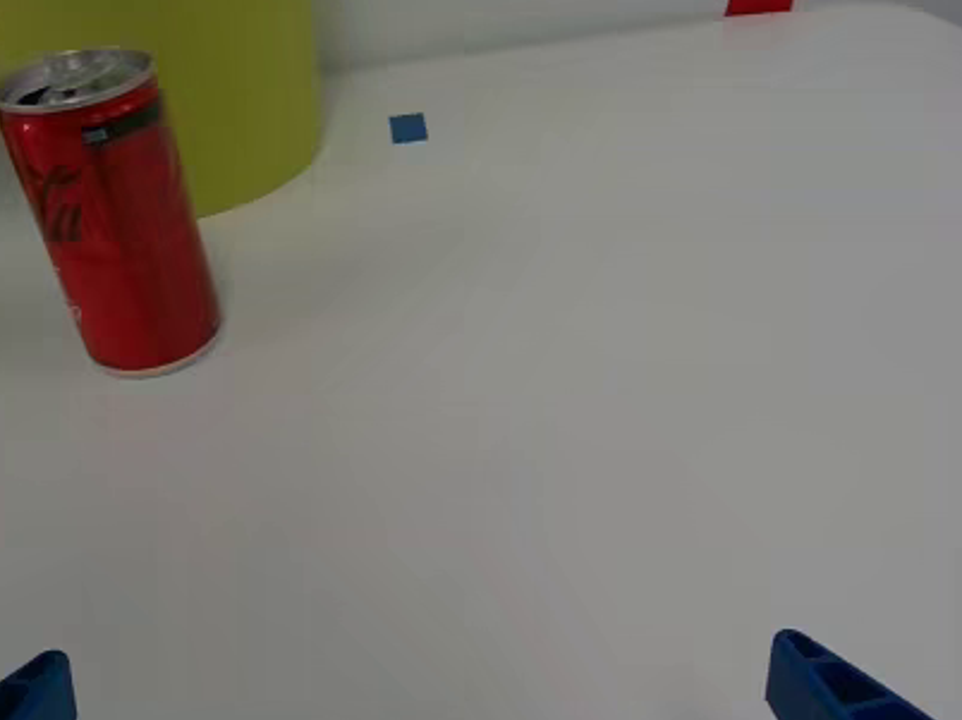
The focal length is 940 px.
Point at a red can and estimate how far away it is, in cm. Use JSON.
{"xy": [111, 211], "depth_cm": 30.2}
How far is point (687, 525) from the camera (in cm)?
26.5
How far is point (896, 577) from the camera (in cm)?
24.4
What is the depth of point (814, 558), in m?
0.25
